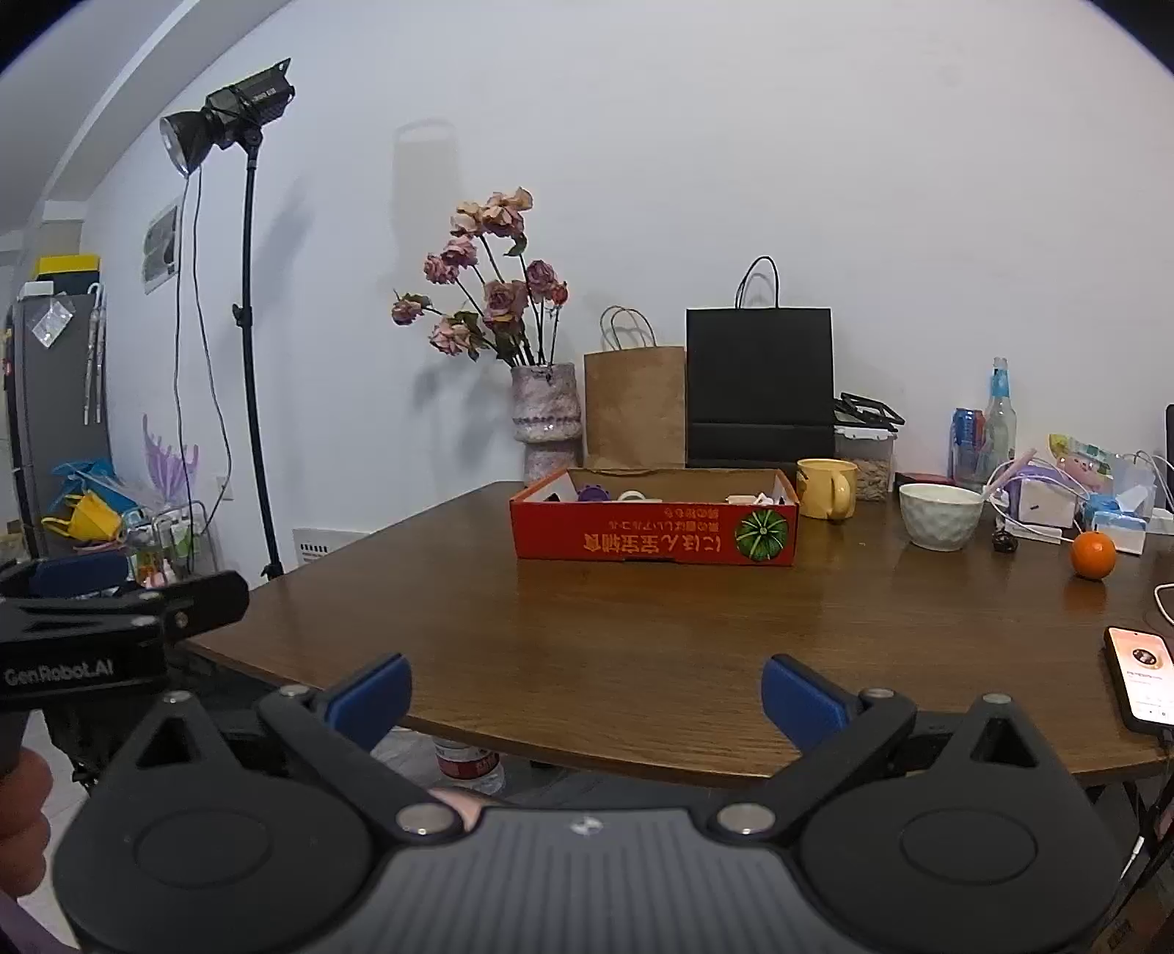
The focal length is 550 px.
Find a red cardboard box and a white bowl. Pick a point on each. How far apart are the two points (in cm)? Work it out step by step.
Red cardboard box: at (690, 525), depth ≈ 58.9 cm
White bowl: at (939, 514), depth ≈ 56.3 cm
Offset across the image ≈ 31.3 cm
Depth offset = 58.9 - 56.3 = 2.6 cm
Straight-line distance = sqrt(offset across the image^2 + depth offset^2) = sqrt(31.3^2 + 2.6^2) = 31.4 cm
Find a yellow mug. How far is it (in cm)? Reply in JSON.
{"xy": [825, 488], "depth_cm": 73.8}
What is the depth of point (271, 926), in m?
0.033
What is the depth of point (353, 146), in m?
1.106
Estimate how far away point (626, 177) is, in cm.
93.1
